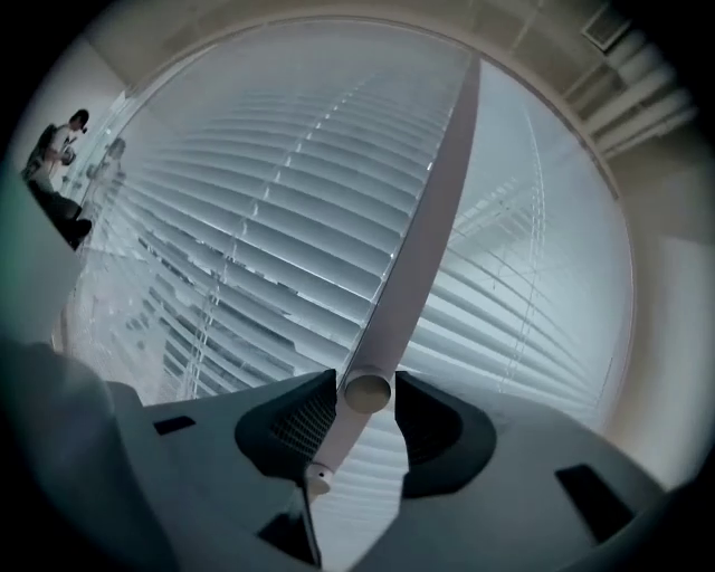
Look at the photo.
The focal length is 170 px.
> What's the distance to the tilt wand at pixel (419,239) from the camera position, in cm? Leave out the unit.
12.1
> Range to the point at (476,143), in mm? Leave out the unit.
148
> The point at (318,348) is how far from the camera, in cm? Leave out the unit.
12.8
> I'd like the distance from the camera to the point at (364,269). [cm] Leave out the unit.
13.5
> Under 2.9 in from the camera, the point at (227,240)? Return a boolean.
false
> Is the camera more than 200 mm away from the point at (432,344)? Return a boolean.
false
